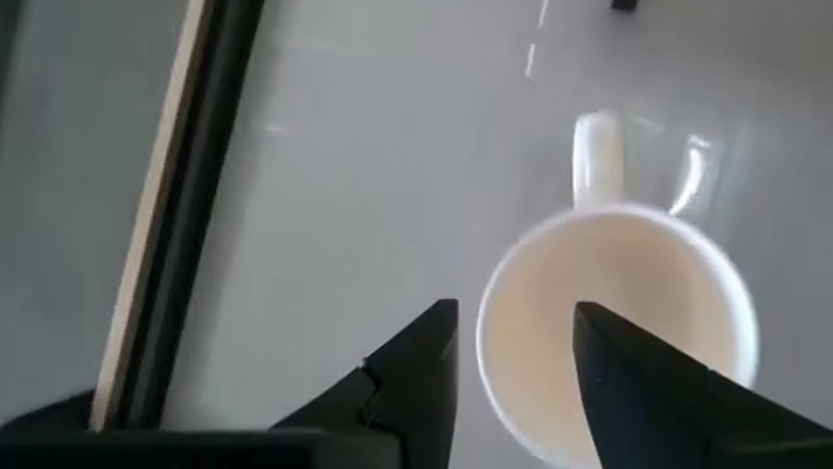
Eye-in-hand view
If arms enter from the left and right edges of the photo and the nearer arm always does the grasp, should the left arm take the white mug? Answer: no
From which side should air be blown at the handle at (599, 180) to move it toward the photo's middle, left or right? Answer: right
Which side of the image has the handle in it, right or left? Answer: right
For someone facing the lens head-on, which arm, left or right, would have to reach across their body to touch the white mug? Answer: right
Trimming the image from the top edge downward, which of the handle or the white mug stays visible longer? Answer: the white mug
